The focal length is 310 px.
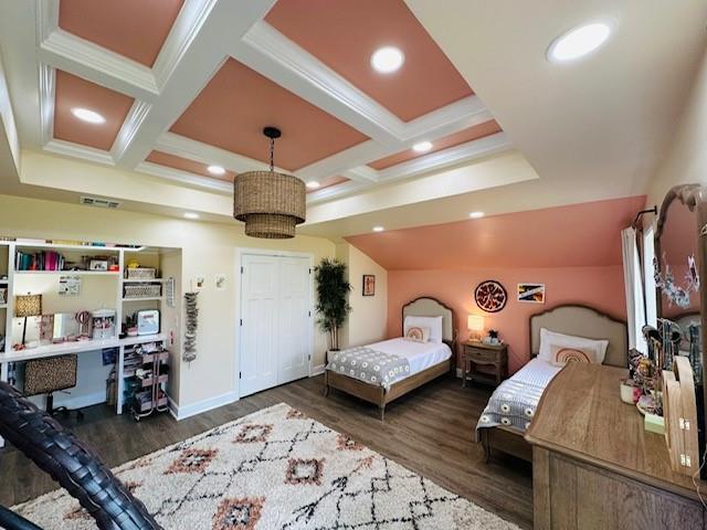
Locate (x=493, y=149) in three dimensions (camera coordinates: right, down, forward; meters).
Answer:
(1.04, -0.86, 2.31)

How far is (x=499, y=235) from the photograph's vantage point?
3.69 metres

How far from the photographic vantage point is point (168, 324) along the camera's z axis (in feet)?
13.1

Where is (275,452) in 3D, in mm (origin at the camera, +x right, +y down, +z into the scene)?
(-715, 1718, 2861)

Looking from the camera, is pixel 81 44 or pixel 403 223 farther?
pixel 403 223

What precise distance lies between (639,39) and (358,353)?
3.85 meters

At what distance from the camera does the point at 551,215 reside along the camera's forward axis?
10.1 feet

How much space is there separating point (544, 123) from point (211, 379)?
13.7 feet

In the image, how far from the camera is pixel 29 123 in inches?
76.9

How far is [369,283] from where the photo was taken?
5.57 metres

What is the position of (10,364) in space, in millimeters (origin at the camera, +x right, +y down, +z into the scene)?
(-3444, 1004, 3131)

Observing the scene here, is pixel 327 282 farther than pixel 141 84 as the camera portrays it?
Yes

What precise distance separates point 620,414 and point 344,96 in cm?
213

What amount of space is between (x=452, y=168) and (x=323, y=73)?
1484 mm

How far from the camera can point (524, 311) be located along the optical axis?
14.4 ft

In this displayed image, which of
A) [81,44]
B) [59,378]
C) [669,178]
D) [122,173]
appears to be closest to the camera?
[81,44]

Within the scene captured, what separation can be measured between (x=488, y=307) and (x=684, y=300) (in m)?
3.48

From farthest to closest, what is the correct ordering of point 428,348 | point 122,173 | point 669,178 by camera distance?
point 428,348 > point 122,173 > point 669,178

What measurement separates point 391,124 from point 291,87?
2.34 ft

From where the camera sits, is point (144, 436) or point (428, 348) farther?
point (428, 348)

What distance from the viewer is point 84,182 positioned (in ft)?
8.54

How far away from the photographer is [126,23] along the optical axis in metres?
1.32

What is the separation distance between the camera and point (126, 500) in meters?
0.41
